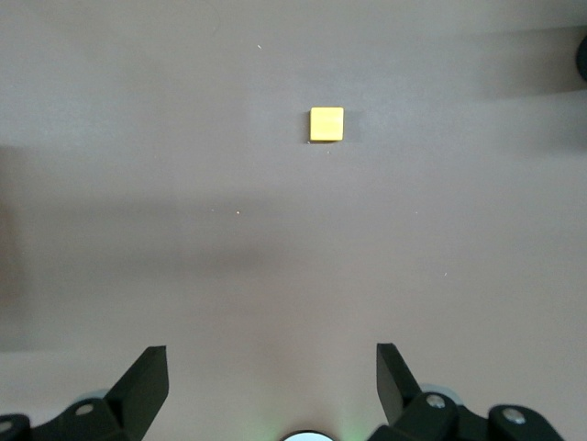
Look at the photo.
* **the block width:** 5.4 cm
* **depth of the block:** 55.6 cm
